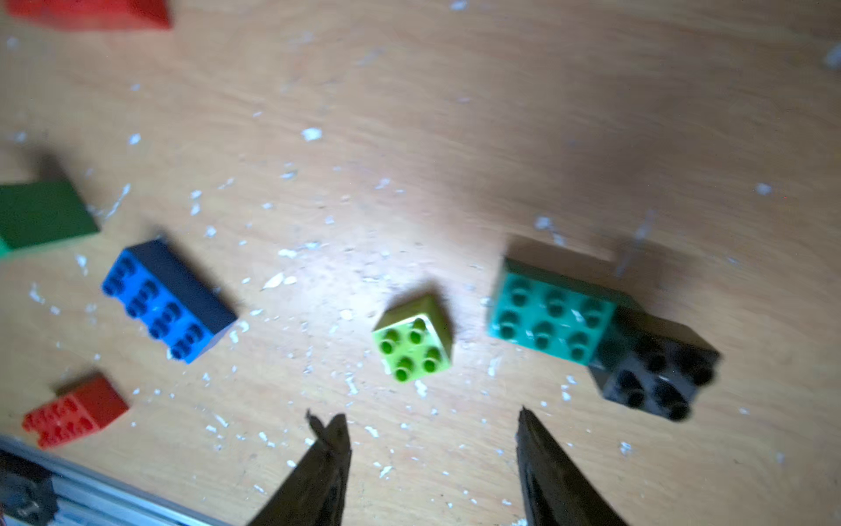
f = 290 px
The distance separating the teal brick at [553, 311] from the fingertips is 7.1 cm.
The distance separating the blue brick at [162, 294] from the fingertips is 16.4 cm.
The distance separating the lime square brick at [413, 336] from the fingertips is 5.1 cm.
